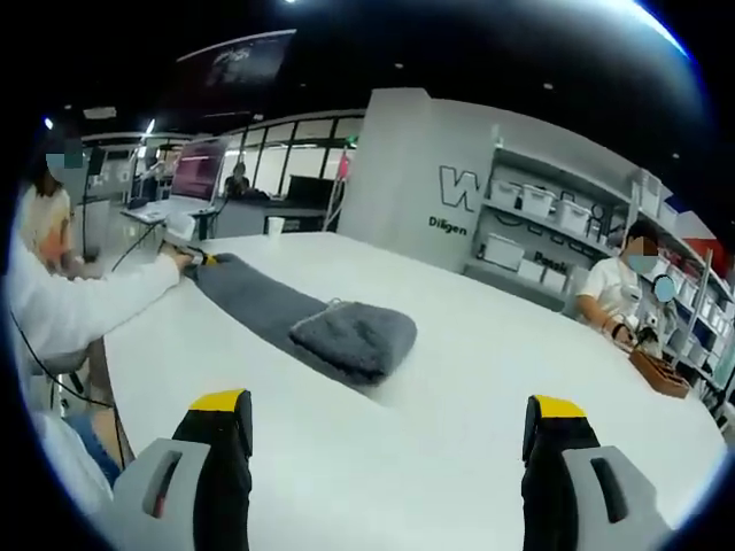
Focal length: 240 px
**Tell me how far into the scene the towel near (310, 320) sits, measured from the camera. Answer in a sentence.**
Seen from the camera, the towel near (310, 320) lies at a depth of 36.6 centimeters.

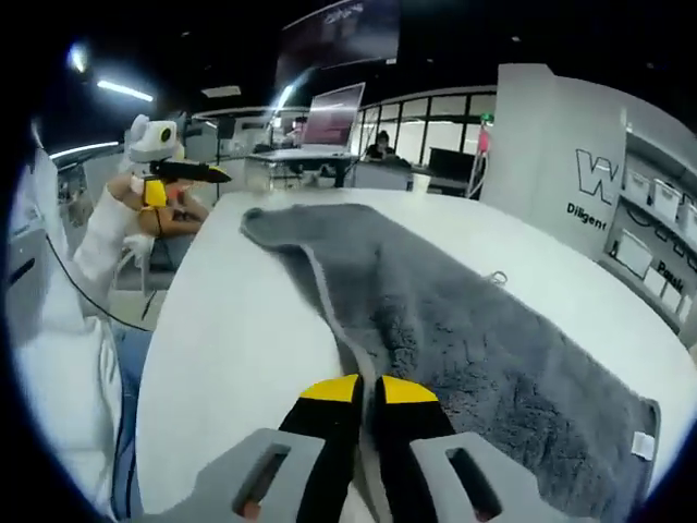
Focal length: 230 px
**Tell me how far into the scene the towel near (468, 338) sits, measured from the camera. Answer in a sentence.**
Seen from the camera, the towel near (468, 338) lies at a depth of 18.6 centimeters.

